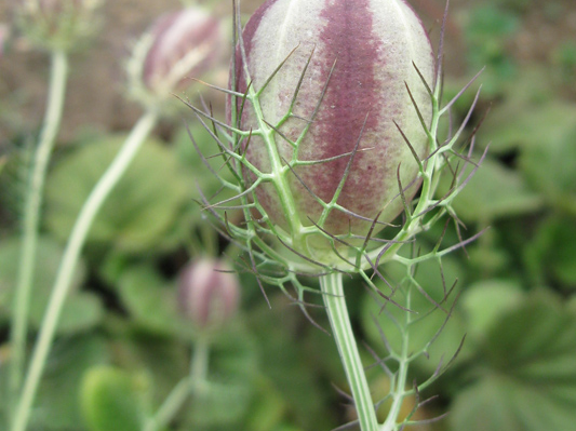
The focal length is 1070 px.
Tell me the distance from the viewpoint to the green stem at (x=35, y=219). I need it in m. No need to be exact. Reply in plain English. -> 0.20 meters or so.
